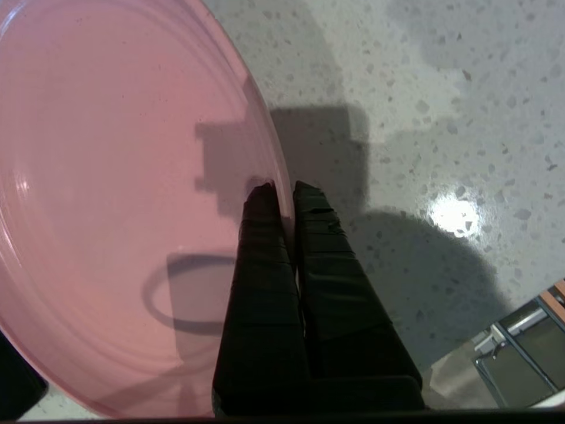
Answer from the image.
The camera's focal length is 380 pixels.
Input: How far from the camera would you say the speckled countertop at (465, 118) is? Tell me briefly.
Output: In this image, the depth of the speckled countertop at (465, 118) is roughly 15.6 centimeters.
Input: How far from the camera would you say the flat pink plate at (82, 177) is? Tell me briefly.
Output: In this image, the depth of the flat pink plate at (82, 177) is roughly 18.7 centimeters.
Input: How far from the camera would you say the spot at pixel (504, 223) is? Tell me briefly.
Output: In this image, the depth of the spot at pixel (504, 223) is roughly 15.4 centimeters.
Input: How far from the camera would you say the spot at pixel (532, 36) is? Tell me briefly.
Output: In this image, the depth of the spot at pixel (532, 36) is roughly 15.0 centimeters.
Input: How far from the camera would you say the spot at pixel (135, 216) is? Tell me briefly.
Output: In this image, the depth of the spot at pixel (135, 216) is roughly 18.3 centimeters.
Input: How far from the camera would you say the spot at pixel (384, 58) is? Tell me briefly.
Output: In this image, the depth of the spot at pixel (384, 58) is roughly 16.2 centimeters.
